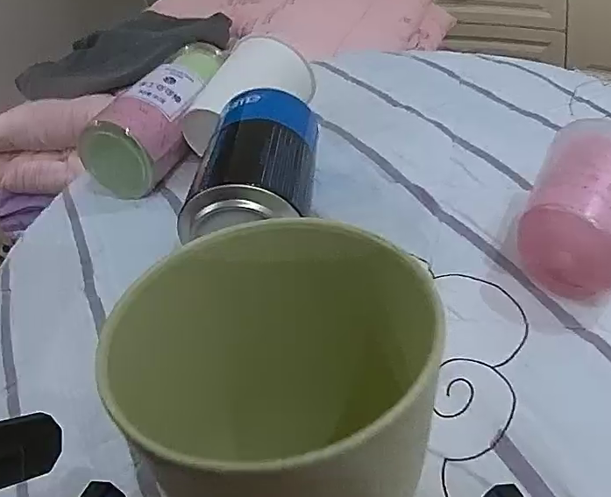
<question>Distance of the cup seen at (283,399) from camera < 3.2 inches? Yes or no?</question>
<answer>no</answer>
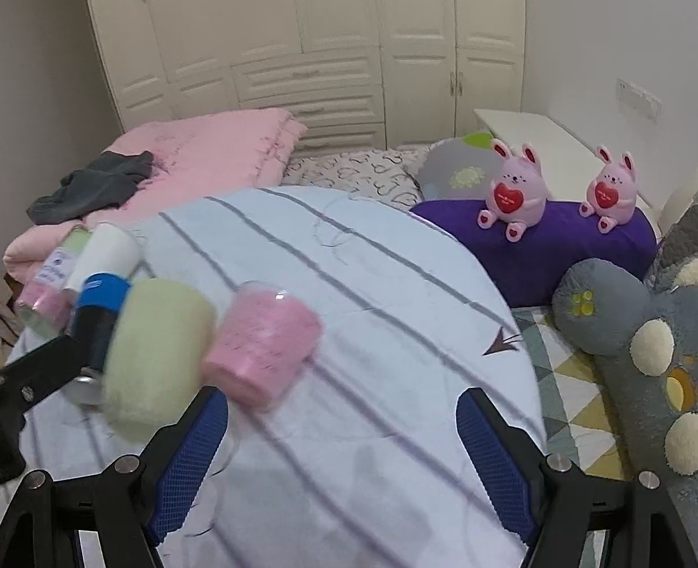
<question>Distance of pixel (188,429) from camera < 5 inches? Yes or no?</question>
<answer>yes</answer>
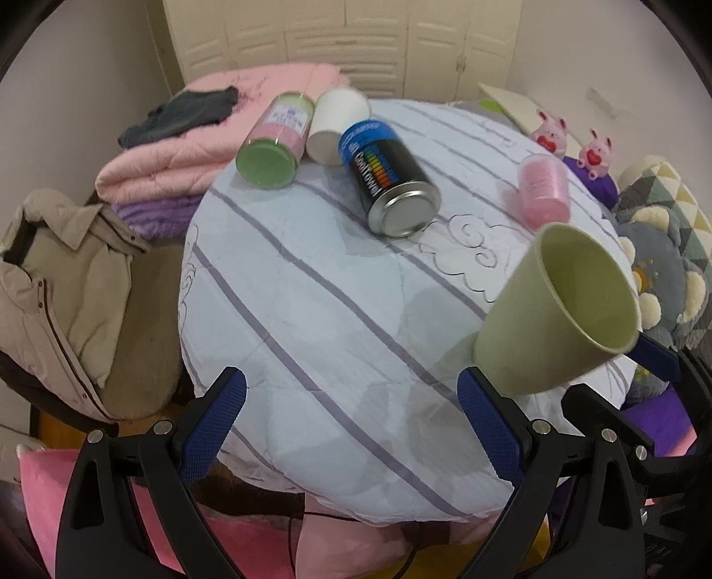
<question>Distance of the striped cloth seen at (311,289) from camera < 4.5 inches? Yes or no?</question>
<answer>no</answer>
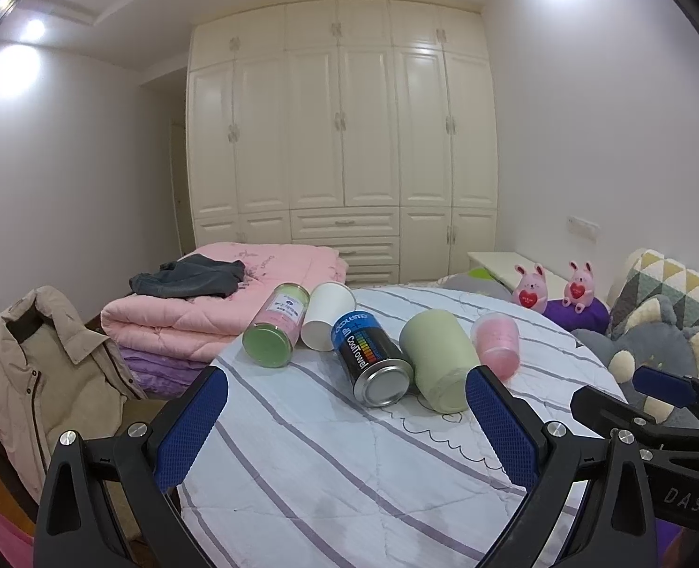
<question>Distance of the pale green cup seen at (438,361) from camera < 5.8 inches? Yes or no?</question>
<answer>no</answer>
